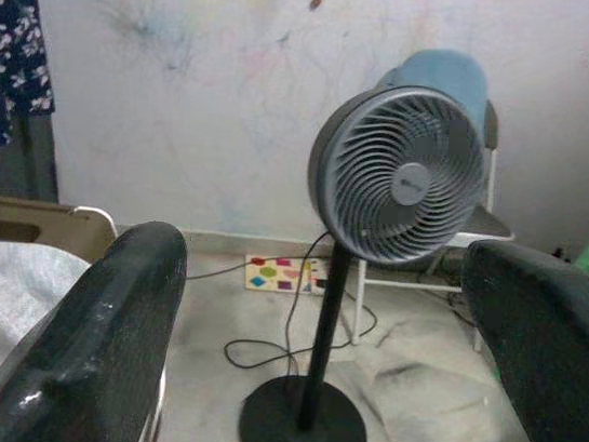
(1) Could you estimate how far the point at <567, 326> is from the camera?
Solution: 6.6 centimeters
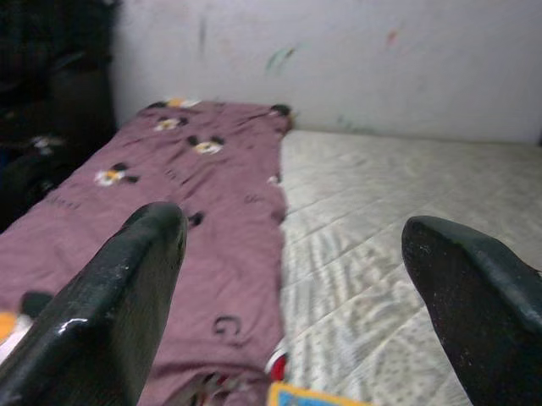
(2) Could you estimate how far the point at <356, 353> is from the camera?
Solution: 51.7 centimeters
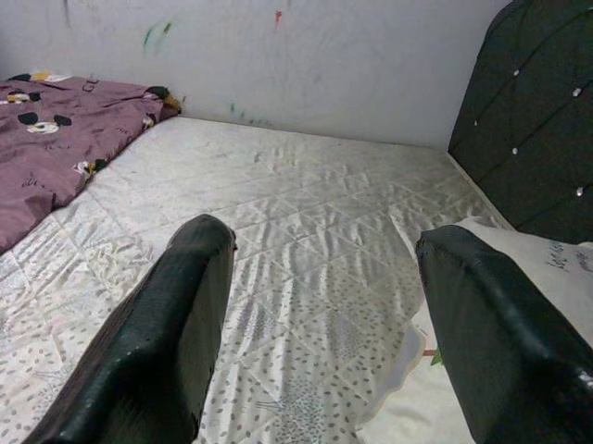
(3) Could you estimate how far the point at <410, 370> is from the camera?
Solution: 44.6 centimeters
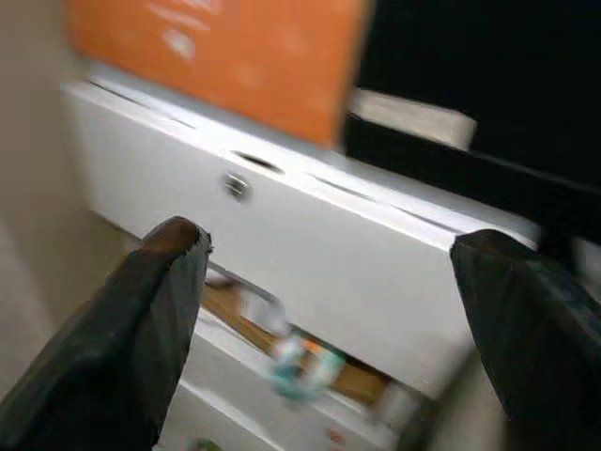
(4) Could you estimate how far the point at <349, 249> is from the camera?
Solution: 25.8 centimeters
